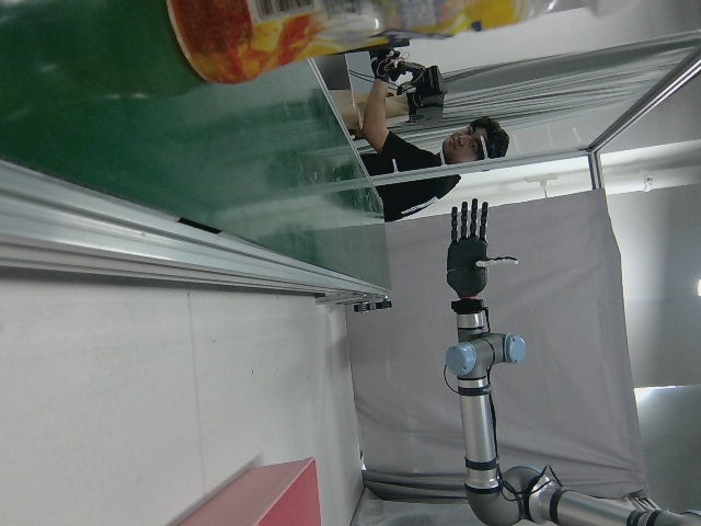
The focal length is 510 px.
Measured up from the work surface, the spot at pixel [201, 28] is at 1.6 cm.
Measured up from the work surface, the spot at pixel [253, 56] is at 3.5 cm.
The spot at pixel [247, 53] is 3.3 cm above the work surface.
